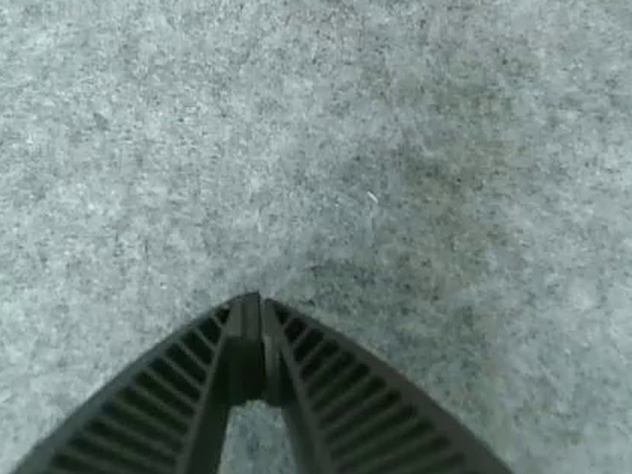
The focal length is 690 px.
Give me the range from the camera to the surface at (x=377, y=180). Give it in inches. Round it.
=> 5 inches
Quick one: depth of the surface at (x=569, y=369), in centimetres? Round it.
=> 14 centimetres
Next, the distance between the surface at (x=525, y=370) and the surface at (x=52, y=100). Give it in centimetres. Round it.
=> 10 centimetres
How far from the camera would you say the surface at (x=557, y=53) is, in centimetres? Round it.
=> 15 centimetres
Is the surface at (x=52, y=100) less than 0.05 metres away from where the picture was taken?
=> No
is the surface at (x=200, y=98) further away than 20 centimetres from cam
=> No
